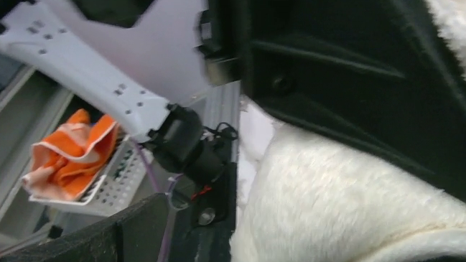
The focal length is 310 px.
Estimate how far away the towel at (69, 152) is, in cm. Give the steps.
Actual span ≈ 18.9 cm
Endpoints: (38, 196), (91, 123)
Apparent span = √((91 − 38)² + (196 − 123)²) = 90 px
Distance = focal length × actual span / apparent span = 310 × 18.9 / 90 = 65.1 cm
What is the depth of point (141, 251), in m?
0.116
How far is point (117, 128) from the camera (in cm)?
67.6
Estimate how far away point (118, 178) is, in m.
0.624
